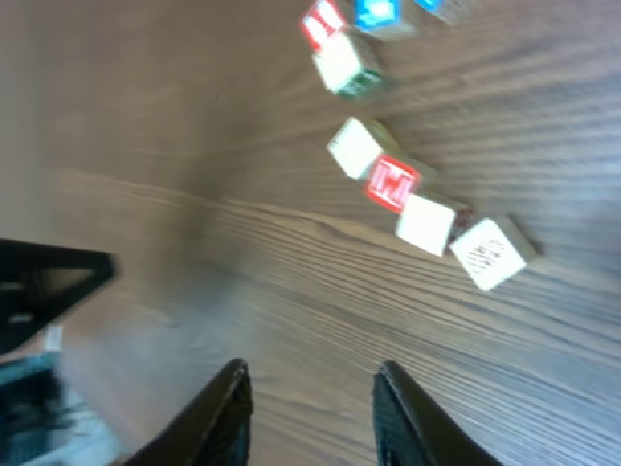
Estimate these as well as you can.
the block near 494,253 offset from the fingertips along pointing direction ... 133 millimeters
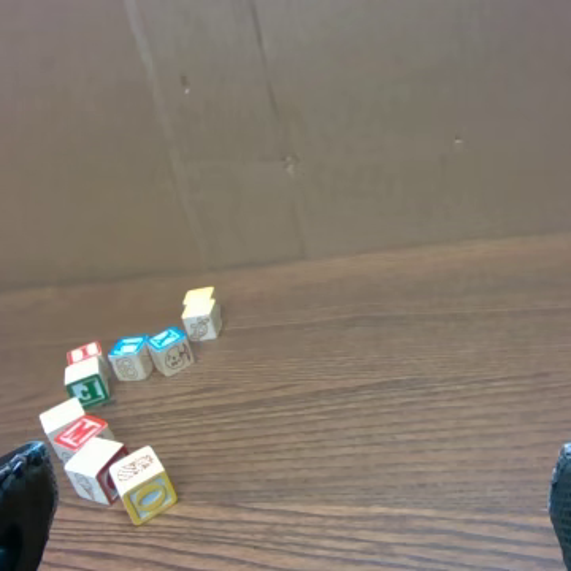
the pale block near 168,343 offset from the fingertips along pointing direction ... 330 millimeters
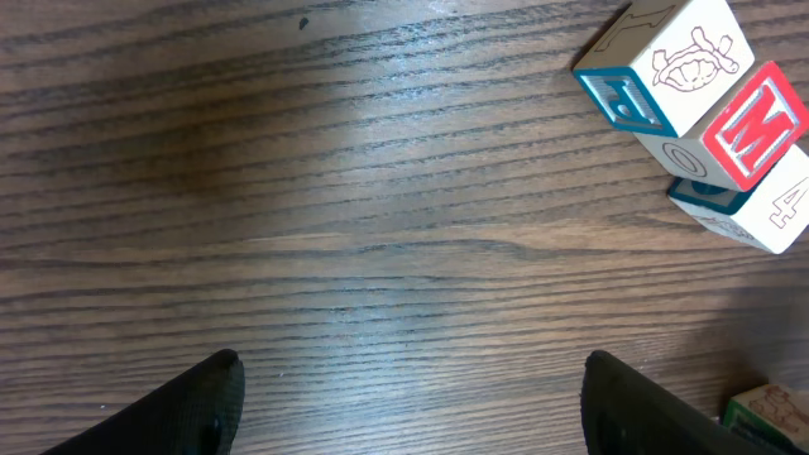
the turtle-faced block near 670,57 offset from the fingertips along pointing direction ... 52 millimeters
